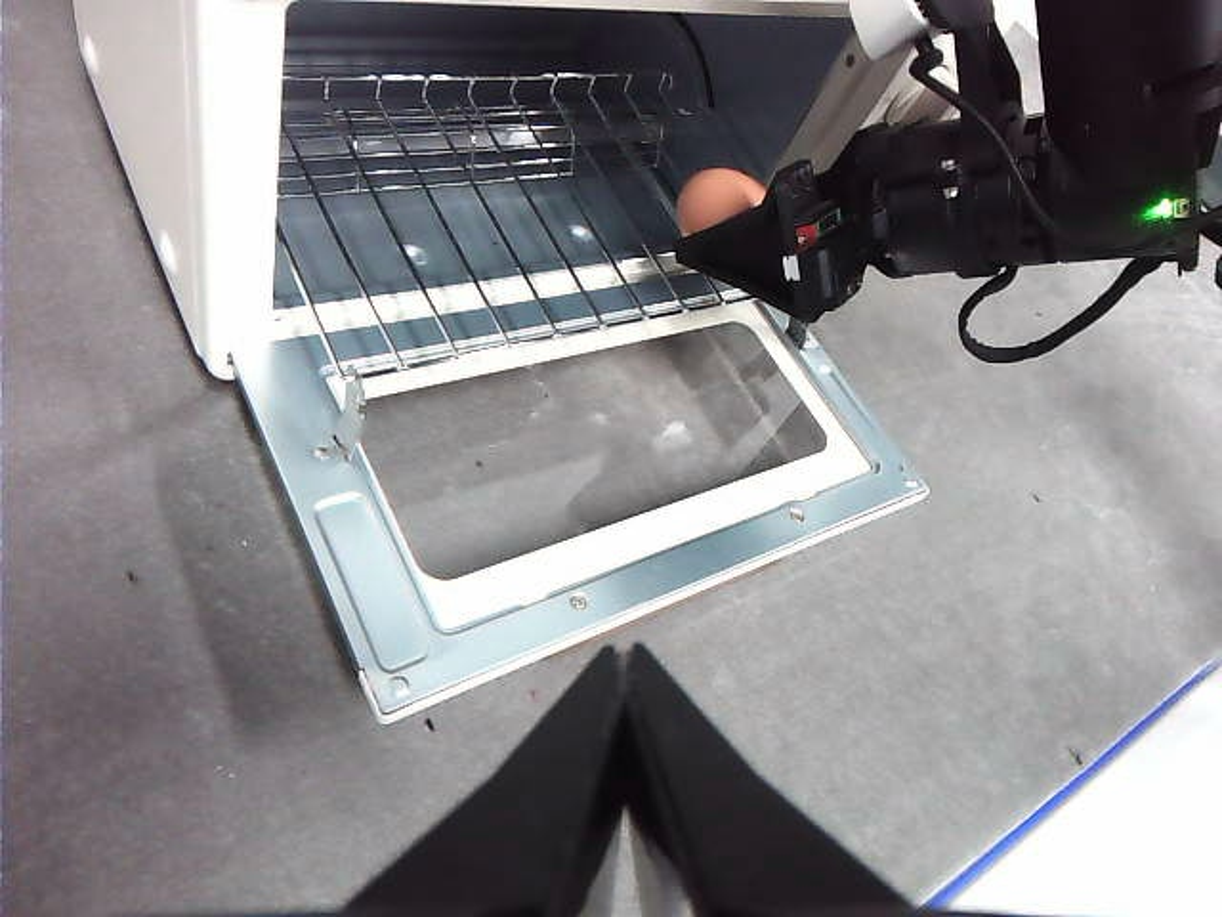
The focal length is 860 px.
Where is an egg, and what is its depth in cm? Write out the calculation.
Location: (720, 195)
Edge pixels: (677, 210), (754, 177)
Size in pixels = sqrt((754 - 677)^2 + (210 - 177)^2) = 84 px
True size: about 4.2 cm
Distance from the camera = focal length * true size / size in pixels = 860 * 4.2 / 84 = 43.0 cm
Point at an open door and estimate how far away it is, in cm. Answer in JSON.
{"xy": [594, 459], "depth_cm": 43.5}
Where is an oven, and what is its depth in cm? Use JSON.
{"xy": [170, 170], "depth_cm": 30.5}
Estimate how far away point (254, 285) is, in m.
0.324
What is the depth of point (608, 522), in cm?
41.8
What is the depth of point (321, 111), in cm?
46.0
